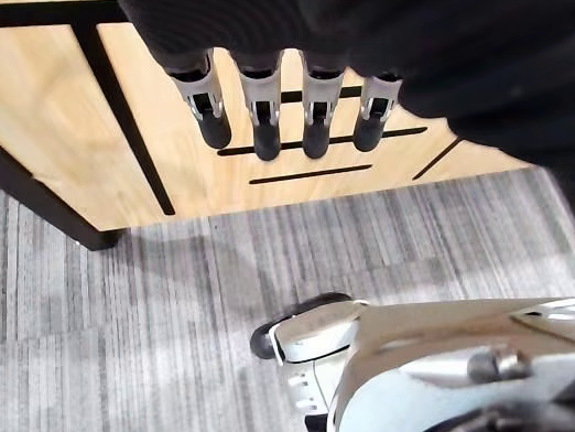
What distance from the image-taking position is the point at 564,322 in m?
0.101

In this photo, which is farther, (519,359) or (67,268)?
(67,268)

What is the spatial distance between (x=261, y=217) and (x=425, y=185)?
1.221 feet

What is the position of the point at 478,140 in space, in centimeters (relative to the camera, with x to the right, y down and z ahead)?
(4.7, -1.8, 8.1)

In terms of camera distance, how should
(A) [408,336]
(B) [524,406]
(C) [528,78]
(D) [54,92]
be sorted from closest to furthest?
(C) [528,78], (B) [524,406], (A) [408,336], (D) [54,92]

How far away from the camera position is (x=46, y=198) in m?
0.373

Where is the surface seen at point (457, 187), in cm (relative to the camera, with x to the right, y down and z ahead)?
(38.2, -6.2, 73.9)

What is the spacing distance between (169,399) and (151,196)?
322mm

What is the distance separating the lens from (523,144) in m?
0.073

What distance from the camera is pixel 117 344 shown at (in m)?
0.534

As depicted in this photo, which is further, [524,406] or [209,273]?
[209,273]

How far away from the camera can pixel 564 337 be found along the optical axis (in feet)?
0.295

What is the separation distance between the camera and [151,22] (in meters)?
0.076

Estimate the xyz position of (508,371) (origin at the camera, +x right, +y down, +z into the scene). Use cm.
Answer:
(6.0, 4.2, 8.6)

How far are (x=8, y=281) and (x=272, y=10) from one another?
26.05 inches

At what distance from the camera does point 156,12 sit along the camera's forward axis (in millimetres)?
73

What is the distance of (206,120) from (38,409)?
1.909 feet

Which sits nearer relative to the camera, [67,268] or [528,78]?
[528,78]

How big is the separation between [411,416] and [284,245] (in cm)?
53.1

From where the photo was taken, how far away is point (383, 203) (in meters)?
0.696

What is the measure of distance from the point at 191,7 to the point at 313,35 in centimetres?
2.5

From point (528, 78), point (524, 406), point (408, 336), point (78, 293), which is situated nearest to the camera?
point (528, 78)

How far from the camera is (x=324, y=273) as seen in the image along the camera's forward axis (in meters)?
0.613
